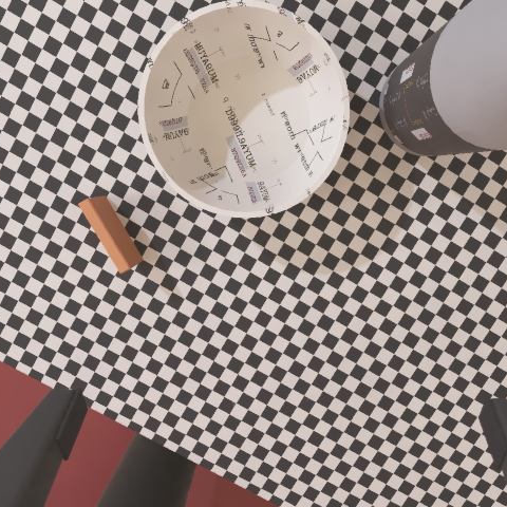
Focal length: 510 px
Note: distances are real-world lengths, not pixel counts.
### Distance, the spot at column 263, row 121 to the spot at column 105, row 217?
~12 cm.

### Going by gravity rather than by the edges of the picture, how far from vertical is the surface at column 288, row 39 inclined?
~20 degrees.

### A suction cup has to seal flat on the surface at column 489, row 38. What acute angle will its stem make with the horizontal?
~28 degrees.

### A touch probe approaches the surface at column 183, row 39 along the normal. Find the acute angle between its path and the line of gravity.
~82 degrees.

